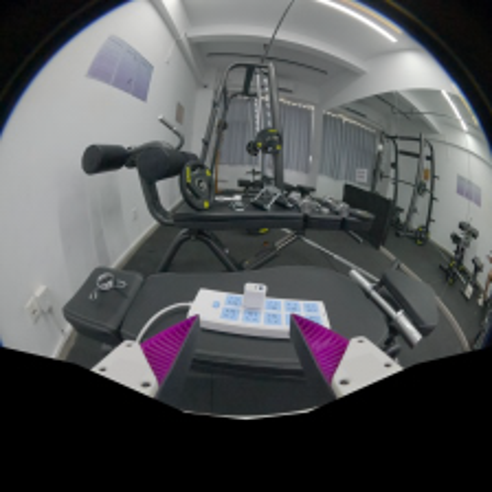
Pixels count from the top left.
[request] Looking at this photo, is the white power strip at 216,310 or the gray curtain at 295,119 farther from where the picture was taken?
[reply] the gray curtain
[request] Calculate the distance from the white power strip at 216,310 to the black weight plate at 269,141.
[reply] around 81 in
